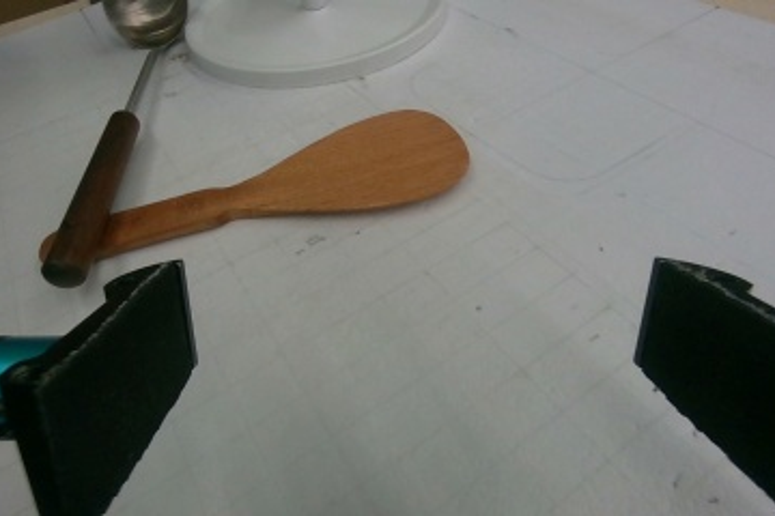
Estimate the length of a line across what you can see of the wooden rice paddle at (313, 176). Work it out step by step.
Real size: about 18.7 cm
Edge pixels: (109, 222), (464, 143)
Size in pixels = sqrt((464 - 109)^2 + (222 - 143)^2) = 364 px
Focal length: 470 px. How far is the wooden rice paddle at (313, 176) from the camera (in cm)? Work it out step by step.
Distance from the camera = focal length * real size / size in pixels = 470 * 18.7 / 364 = 24.1 cm
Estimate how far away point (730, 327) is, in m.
0.069
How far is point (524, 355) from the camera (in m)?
0.177
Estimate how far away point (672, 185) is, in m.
0.225
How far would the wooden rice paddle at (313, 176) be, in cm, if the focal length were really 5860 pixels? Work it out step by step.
Distance from the camera = focal length * real size / size in pixels = 5860 * 18.7 / 364 = 301.0 cm
